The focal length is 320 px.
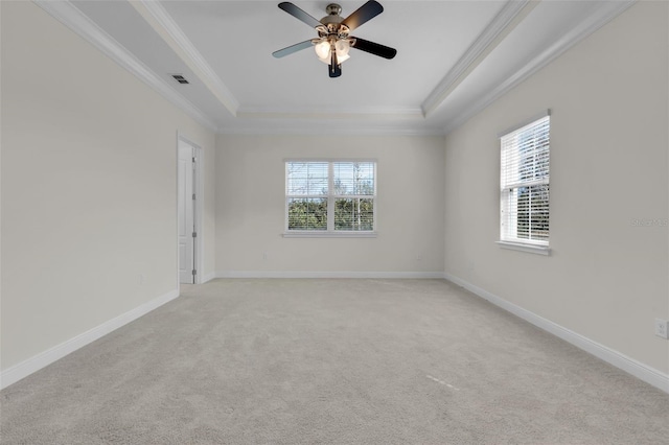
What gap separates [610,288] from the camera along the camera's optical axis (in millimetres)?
2396

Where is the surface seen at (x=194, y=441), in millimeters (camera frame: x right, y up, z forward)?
(-671, -1053, 1521)

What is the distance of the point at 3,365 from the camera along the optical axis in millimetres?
2004

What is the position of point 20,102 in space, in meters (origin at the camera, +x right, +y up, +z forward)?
(-2.13, 0.81, 2.14)

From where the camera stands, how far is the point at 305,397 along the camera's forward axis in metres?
1.90

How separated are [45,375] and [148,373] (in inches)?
26.9

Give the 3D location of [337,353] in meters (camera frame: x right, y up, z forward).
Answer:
(0.02, -1.05, 2.54)

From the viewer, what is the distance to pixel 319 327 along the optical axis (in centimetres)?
316

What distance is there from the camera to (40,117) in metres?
2.28

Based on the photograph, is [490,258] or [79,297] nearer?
[79,297]

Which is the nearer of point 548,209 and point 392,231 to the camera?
point 548,209

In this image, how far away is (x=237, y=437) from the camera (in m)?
1.55

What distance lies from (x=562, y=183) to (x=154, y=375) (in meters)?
3.68

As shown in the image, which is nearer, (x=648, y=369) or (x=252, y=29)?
(x=648, y=369)

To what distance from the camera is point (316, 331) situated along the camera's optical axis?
304 centimetres

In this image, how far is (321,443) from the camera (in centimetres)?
151

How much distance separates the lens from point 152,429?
1.61 metres

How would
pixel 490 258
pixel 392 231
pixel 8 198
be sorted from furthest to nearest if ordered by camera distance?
pixel 392 231
pixel 490 258
pixel 8 198

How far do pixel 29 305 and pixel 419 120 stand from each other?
5.23 meters

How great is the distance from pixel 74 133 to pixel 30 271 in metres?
1.14

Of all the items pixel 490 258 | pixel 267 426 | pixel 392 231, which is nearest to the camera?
pixel 267 426

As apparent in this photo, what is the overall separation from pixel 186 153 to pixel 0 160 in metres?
3.23

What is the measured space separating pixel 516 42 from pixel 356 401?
10.8 ft
